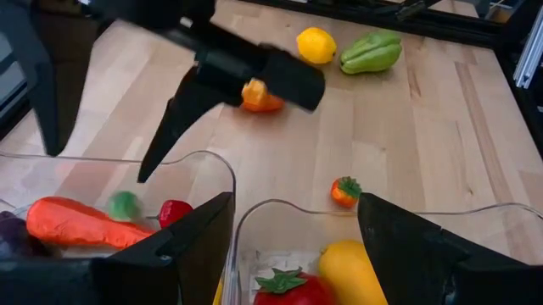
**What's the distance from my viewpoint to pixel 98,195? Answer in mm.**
300 millimeters

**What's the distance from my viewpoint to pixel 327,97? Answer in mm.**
413 millimeters

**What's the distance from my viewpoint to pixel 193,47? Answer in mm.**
131 millimeters

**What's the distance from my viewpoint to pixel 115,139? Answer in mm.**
342 millimeters

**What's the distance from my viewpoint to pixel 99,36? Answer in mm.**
446 millimeters

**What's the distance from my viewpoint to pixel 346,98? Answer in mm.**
415 millimeters

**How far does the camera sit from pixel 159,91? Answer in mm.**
393 millimeters

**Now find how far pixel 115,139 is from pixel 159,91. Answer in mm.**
94 millimeters

